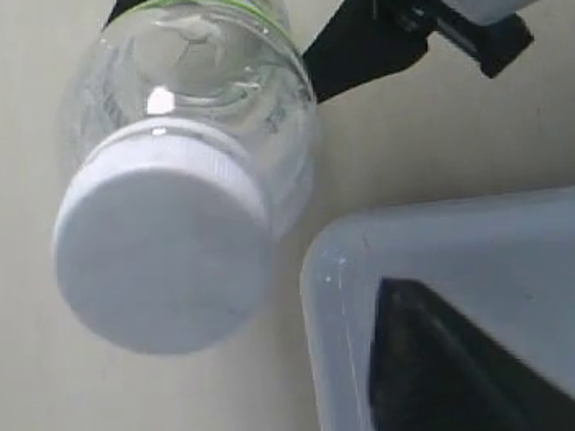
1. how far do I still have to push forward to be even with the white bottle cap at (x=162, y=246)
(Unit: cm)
2.2
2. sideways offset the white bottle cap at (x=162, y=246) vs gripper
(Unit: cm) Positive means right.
-0.3
